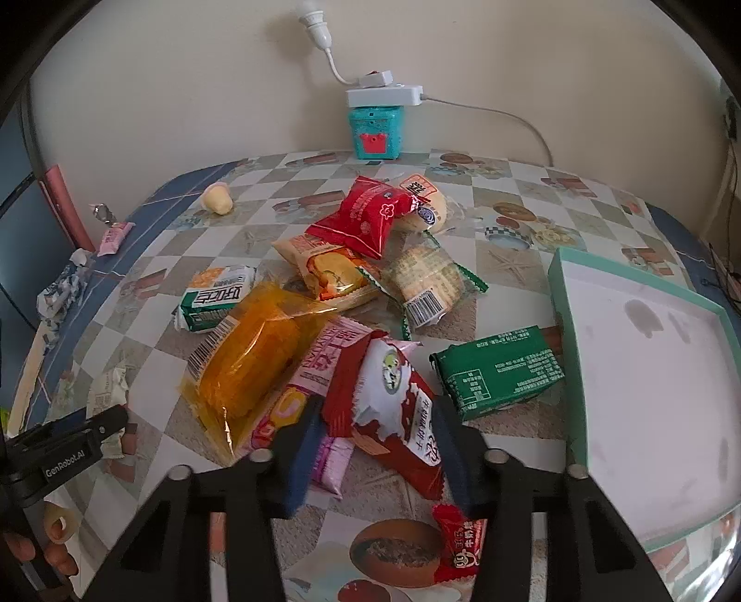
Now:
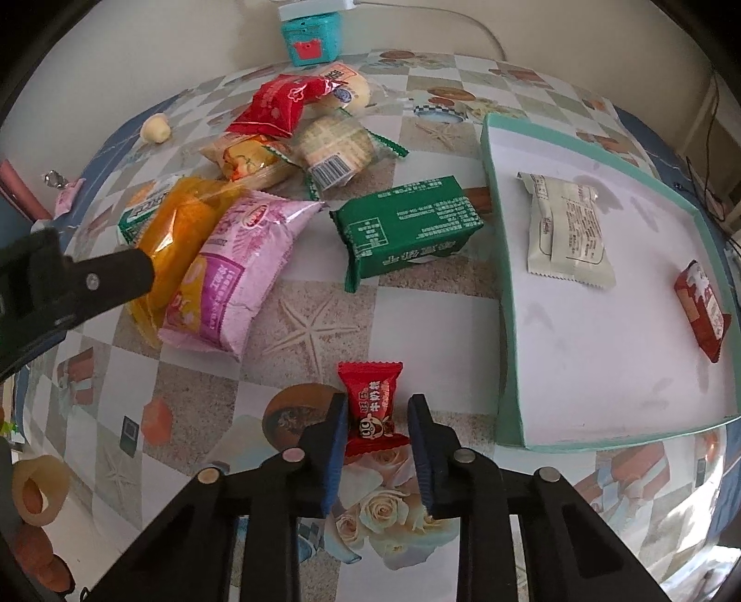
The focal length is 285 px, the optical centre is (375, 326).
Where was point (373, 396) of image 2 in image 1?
[467, 534]
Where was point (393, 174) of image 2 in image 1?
[475, 311]
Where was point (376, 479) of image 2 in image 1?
[455, 595]
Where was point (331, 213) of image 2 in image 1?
[431, 357]
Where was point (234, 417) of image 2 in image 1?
[318, 541]
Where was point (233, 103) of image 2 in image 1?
[298, 189]
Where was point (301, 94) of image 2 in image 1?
[392, 211]
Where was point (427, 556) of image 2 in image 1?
out of view
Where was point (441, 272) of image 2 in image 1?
[520, 417]
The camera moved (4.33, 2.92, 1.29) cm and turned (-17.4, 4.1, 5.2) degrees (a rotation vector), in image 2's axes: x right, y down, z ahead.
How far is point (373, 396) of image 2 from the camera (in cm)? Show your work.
Same point in image 1: (467, 534)
Lens distortion: too large to triangulate
Depth ≈ 11.9 cm
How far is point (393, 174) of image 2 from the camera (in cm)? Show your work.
Same point in image 1: (475, 311)
Lens distortion: too large to triangulate
Depth ≈ 18.0 cm
